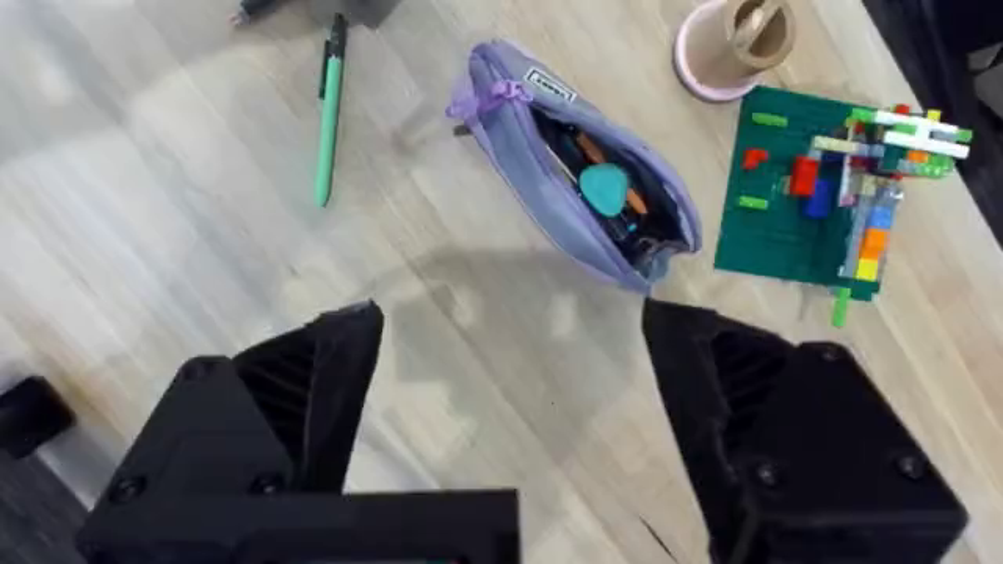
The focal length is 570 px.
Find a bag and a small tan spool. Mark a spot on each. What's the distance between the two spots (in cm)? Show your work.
Bag: at (583, 171), depth ≈ 43.8 cm
Small tan spool: at (737, 32), depth ≈ 41.1 cm
Difference across the image ≈ 14.3 cm
Depth difference = 43.8 − 41.1 = 2.7 cm
Straight-line distance = √(difference across the image² + depth difference²) = √(14.3² + 2.7²) = 14.6 cm
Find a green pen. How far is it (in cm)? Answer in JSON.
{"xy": [333, 71], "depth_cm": 43.8}
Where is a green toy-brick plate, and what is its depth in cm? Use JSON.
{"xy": [785, 245], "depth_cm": 50.2}
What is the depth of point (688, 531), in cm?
51.6
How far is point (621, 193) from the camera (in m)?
0.441
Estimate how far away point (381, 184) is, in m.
0.458
